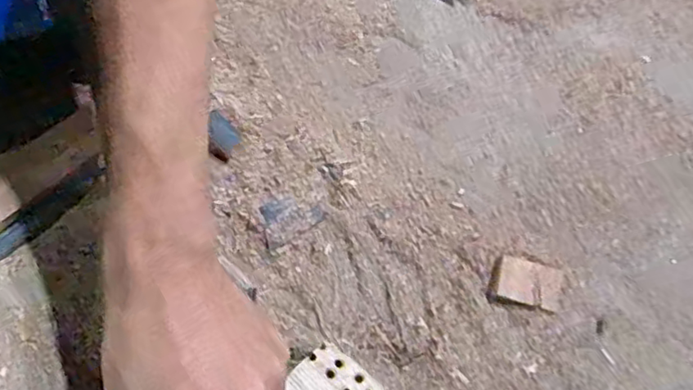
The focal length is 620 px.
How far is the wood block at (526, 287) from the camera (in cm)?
36.1
